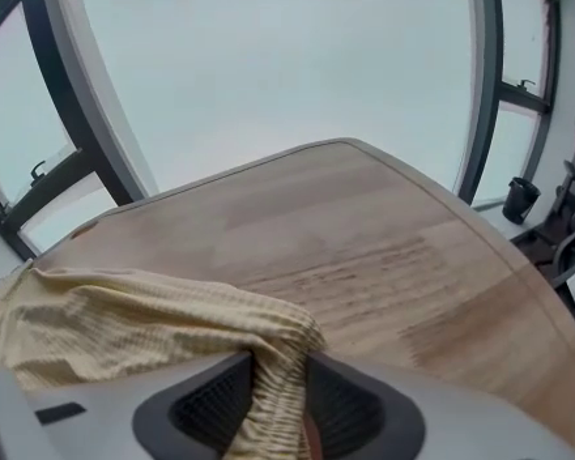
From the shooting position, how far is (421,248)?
6.09 inches

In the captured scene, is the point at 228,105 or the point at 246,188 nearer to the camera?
the point at 246,188

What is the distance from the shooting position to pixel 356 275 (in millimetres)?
147

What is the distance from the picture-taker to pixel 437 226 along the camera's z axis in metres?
0.172

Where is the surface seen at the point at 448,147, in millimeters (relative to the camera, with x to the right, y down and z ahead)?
(829, -447, 841)

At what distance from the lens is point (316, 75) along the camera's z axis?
59.7 cm

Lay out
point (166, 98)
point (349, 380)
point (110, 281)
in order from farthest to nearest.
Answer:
point (166, 98), point (110, 281), point (349, 380)

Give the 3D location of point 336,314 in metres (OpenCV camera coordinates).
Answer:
(0.034, 0.057, 0.125)

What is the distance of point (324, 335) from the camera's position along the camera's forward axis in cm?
11.4

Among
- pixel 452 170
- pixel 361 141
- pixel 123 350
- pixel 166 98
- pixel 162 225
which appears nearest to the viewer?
pixel 123 350

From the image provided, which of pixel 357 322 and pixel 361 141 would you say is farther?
pixel 361 141

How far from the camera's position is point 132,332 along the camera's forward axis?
108 mm

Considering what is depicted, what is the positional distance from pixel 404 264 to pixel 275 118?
68.3cm

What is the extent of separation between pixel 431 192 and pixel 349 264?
0.162 meters

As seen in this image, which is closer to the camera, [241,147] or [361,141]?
[361,141]

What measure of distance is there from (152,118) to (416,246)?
823mm

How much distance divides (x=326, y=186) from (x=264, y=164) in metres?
0.162

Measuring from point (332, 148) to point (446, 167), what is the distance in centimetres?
97.1

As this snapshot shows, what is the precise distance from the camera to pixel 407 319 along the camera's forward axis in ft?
0.366

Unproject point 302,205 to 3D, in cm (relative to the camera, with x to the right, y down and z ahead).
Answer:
(1.8, -2.9, 23.6)

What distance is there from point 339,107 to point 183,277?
76.8cm

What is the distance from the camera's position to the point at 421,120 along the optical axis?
2.445ft

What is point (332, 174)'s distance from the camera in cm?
28.9
